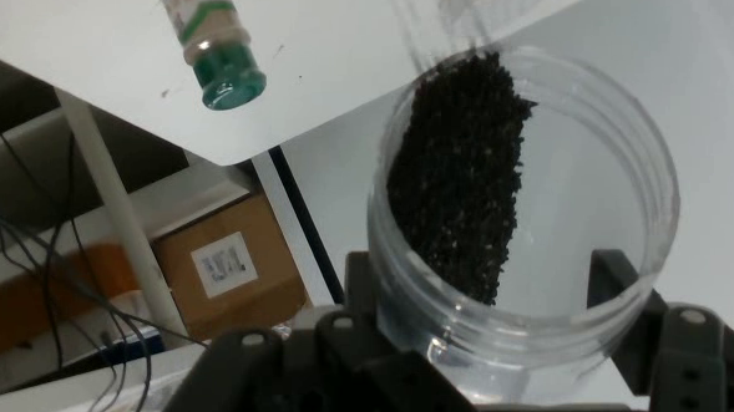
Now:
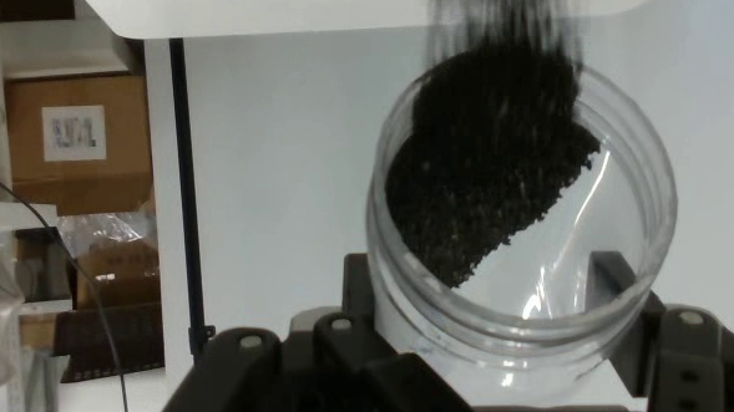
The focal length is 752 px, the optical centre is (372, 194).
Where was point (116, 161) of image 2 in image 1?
[266, 275]
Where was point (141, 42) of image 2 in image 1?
[249, 163]
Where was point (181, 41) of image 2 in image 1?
[279, 149]
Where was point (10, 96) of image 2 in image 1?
[160, 253]
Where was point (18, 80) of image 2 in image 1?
[161, 237]
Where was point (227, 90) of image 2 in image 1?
[336, 176]
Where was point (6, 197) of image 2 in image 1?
[184, 342]
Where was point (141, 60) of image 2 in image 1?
[256, 179]
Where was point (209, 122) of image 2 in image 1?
[331, 210]
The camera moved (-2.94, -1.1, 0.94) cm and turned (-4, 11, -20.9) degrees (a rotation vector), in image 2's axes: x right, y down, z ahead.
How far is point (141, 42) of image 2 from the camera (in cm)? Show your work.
Same point in image 1: (249, 163)
Lens distortion: small
Without the rotation = (249, 163) rotated by (4, -11, 20.9) degrees = (126, 37)
Parallax in x = 126 − 141 = -15 px
Pixels from centre = 126 − 372 = -246 px
Depth = (focal length × move right − pixels from centre × move ahead) / parallax = (752 × (-2.94) − (-246) × 0.94) / (-15) = (-2210.88 − (-231.24)) / (-15) = -1979.64 / (-15) = 132.0 cm
